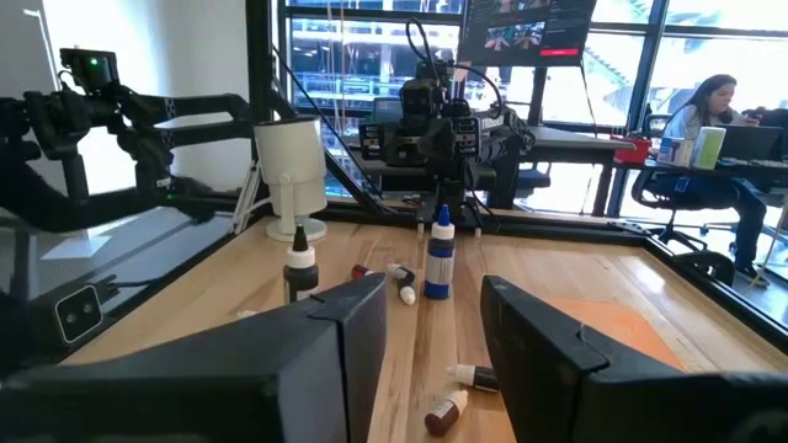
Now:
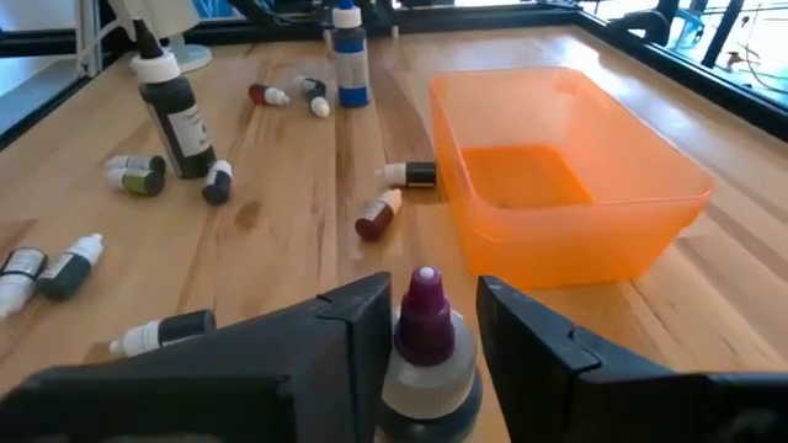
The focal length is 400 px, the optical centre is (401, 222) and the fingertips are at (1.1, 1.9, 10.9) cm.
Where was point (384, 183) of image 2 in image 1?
[454, 381]
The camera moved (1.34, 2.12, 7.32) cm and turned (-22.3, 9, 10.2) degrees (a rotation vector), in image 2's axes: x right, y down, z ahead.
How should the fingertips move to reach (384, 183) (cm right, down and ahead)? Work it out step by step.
Match in image 1: (454, 381)
Lens distortion: small
Without the rotation = (454, 381) rotated by (22.3, -9, -10.2) degrees = (401, 212)
Parallax in y = 212 - 183 = 29 px
Pixels from centre = 212 - 222 = -10 px
Depth = (focal length * move down - pixels from centre * move ahead) / parallax = (400 * 2.12 - (-10) * 7.32) / 29 = (848 - (-73.2)) / 29 = 921.2 / 29 = 31.8 cm
Right of the camera = (x - centre x) * depth / focal length = (384 - 401) * 31.8 / 400 = -1.4 cm
Down from the camera = (y - centre y) * depth / focal length = (183 - 222) * 31.8 / 400 = -3.1 cm
From the fingertips = (right, down, depth) - fingertips = (-1.4, -3.1, 31.8) - (1.1, 1.9, 10.9) = (-2.5, -5.0, 20.9) cm
Between the fingers? no
